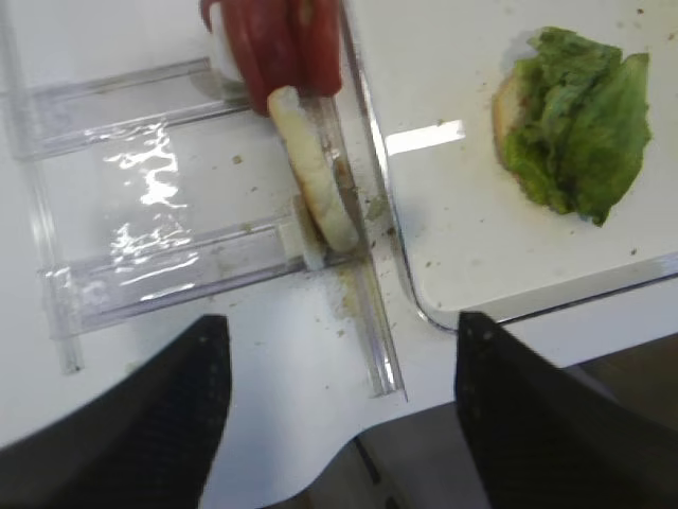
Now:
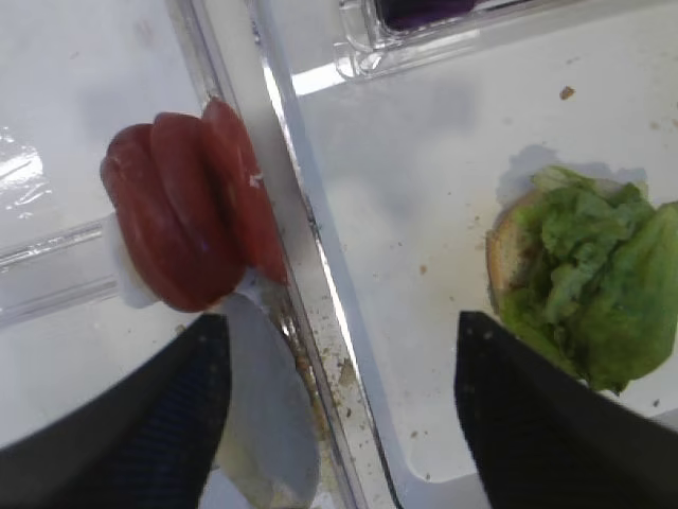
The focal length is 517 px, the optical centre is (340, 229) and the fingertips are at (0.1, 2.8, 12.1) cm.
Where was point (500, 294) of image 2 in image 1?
[503, 138]
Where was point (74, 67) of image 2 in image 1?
out of view
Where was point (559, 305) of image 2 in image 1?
[552, 119]
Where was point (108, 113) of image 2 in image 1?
out of view
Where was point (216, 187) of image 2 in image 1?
[289, 10]
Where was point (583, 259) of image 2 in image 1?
[569, 81]
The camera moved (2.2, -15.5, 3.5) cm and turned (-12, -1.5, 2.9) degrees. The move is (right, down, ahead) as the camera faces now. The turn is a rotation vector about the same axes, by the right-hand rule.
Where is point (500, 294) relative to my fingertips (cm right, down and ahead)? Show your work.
In image 1: (503, 138)
Lens distortion: small
Corrected for the turn = (503, 138) rotated by (12, 1.5, -2.9) degrees = (521, 10)
Disparity in y = 10 − 294 = -284 px
Pixels from centre = 10 − 229 = -219 px
Depth = (focal length × move down − pixels from centre × move ahead) / disparity = (517 × (-15.5) − (-219) × 3.5) / (-284) = (-8013.5 − (-766.5)) / (-284) = -7247 / (-284) = 25.5 cm
Right of the camera = (x − centre x) × depth / focal length = (500 − 340) × 25.5 / 517 = 7.9 cm
Down from the camera = (y − centre y) × depth / focal length = (294 − 229) × 25.5 / 517 = 3.2 cm
Offset = (right, down, depth) − fingertips = (7.9, 3.2, 25.5) − (0.1, 2.8, 12.1) = (7.8, 0.4, 13.4) cm
Between the fingers? no
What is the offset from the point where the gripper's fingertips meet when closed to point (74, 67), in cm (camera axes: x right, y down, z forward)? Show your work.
In image 1: out of view, so can't triangulate
Estimated depth ≈ 24.3 cm
Right of the camera ≈ -12.3 cm
Down from the camera ≈ -7.5 cm
Offset = (right, down, depth) − fingertips = (-12.3, -7.5, 24.3) − (0.1, 2.8, 12.1) = (-12.4, -10.3, 12.2) cm
Between the fingers? no
